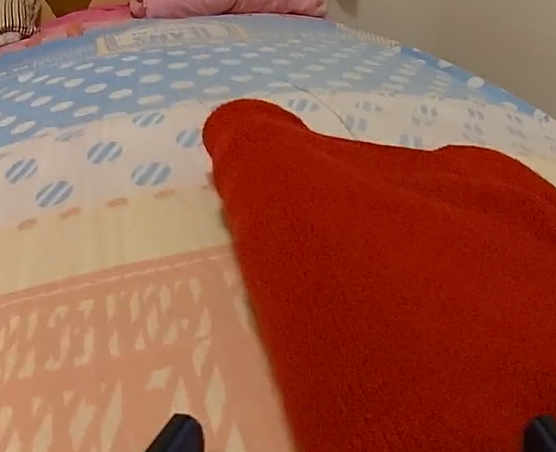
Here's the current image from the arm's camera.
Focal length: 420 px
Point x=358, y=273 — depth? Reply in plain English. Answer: The z-distance from the camera to point x=358, y=273 is 14.0 cm.
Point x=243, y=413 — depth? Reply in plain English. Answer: The z-distance from the camera to point x=243, y=413 is 13.9 cm.
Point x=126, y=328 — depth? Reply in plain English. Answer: The z-distance from the camera to point x=126, y=328 is 17.2 cm.
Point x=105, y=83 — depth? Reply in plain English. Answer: The z-distance from the camera to point x=105, y=83 is 49.2 cm.
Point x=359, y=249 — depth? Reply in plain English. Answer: The z-distance from the camera to point x=359, y=249 is 14.8 cm.
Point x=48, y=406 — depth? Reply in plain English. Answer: The z-distance from the camera to point x=48, y=406 is 13.7 cm.
